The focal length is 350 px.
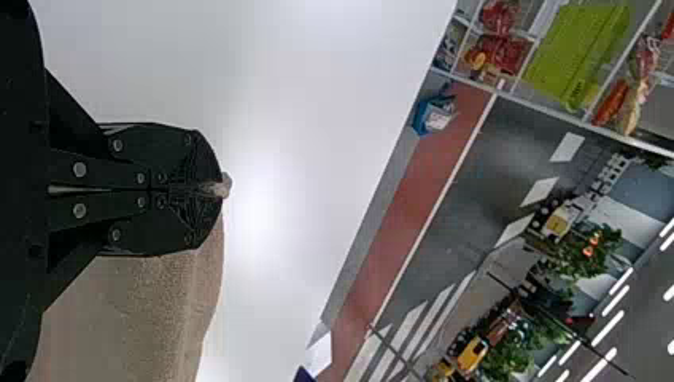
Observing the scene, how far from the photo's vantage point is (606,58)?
4.125ft

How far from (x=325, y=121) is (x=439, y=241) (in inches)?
146.73

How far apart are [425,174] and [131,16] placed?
2677mm

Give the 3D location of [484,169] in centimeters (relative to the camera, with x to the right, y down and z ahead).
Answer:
(159.1, -21.6, 372.0)

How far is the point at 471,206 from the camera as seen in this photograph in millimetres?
4077

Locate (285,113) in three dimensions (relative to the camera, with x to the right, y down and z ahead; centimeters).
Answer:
(-6.9, -10.0, 45.6)

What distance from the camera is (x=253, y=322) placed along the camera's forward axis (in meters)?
0.677

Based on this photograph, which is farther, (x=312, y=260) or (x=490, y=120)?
(x=490, y=120)

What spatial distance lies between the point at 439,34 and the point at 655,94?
164.1 centimetres

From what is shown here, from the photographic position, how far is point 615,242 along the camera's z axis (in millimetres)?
8347

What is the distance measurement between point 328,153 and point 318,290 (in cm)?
36.3

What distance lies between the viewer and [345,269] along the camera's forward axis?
2.718 meters

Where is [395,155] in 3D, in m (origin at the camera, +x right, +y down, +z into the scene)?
(0.388, -0.230, 2.313)

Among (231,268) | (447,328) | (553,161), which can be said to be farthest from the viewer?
(447,328)

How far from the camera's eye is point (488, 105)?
9.623 ft

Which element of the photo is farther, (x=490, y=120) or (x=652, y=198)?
(x=652, y=198)

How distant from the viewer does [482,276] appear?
281.58 inches

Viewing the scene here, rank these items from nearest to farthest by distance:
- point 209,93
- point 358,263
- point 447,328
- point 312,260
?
1. point 209,93
2. point 312,260
3. point 358,263
4. point 447,328

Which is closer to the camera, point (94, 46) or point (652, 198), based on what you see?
point (94, 46)

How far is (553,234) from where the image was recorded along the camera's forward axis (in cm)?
784.8

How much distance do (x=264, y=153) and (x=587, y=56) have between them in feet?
4.156

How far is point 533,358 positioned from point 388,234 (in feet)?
29.390

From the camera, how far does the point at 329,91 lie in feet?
1.596
